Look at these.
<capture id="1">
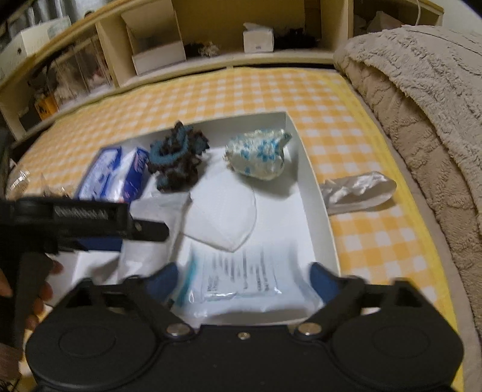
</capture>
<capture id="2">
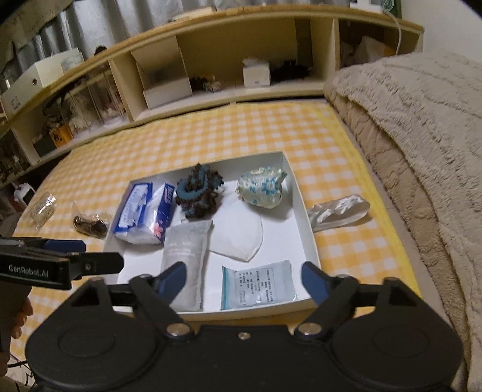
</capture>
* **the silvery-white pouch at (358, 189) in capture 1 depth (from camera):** 9.9 inches.
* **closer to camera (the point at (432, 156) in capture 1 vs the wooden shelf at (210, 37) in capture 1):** The point at (432, 156) in capture 1.
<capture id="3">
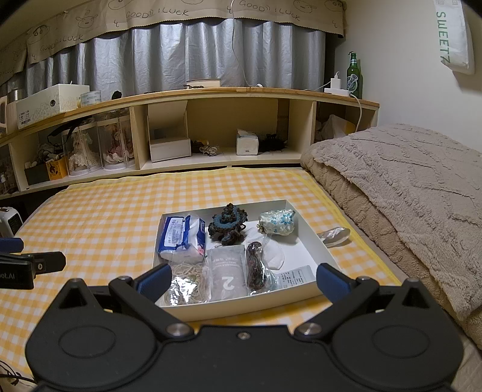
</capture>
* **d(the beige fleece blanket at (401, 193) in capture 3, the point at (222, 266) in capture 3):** 17.2 inches.
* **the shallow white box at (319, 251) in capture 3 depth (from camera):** 16.8 inches.
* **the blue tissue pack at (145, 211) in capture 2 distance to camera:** 14.1 inches.
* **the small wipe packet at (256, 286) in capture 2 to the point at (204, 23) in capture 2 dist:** 25.8 inches.
